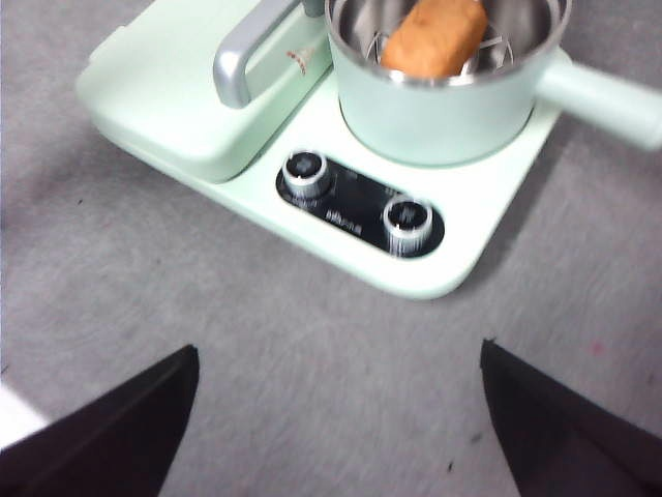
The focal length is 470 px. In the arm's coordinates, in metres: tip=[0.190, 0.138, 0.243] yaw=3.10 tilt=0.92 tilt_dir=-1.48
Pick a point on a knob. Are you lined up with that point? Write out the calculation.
Knob: pixel (408, 216)
Going straight down, the gripper lands at: (394, 461)
Offset right in the picture ≈ 0.022 m
Offset up in the picture ≈ 0.141 m
Picture right, in the arm's axes = (cos(yaw), sin(yaw)) = (cos(3.10), sin(3.10)) = (-0.999, 0.042)
Picture up, in the arm's axes = (-sin(yaw), cos(yaw)) = (-0.042, -0.999)
Move = offset right × picture right + offset up × picture up = 0.022 × (-0.999, 0.042) + 0.141 × (-0.042, -0.999) = (-0.028, -0.140) m
Target = tip + move = (0.190, 0.138) + (-0.028, -0.140) = (0.162, -0.002) m
Length of the move = √((-0.028)² + (-0.140)²) = 0.143 m
Lined up (within 0.02 m)? 0.143 ≥ 0.02, so no
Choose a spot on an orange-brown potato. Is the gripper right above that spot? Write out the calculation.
Orange-brown potato: pixel (440, 35)
Going straight down, the gripper lands at: (394, 461)
Offset right in the picture ≈ 0.051 m
Offset up in the picture ≈ 0.228 m
Picture right, in the arm's axes = (cos(yaw), sin(yaw)) = (cos(3.10), sin(3.10)) = (-0.999, 0.042)
Picture up, in the arm's axes = (-sin(yaw), cos(yaw)) = (-0.042, -0.999)
Move = offset right × picture right + offset up × picture up = 0.051 × (-0.999, 0.042) + 0.228 × (-0.042, -0.999) = (-0.061, -0.226) m
Target = tip + move = (0.190, 0.138) + (-0.061, -0.226) = (0.129, -0.088) m
Length of the move = √((-0.061)² + (-0.226)²) = 0.234 m
Lined up (within 0.02 m)? 0.234 ≥ 0.02, so no
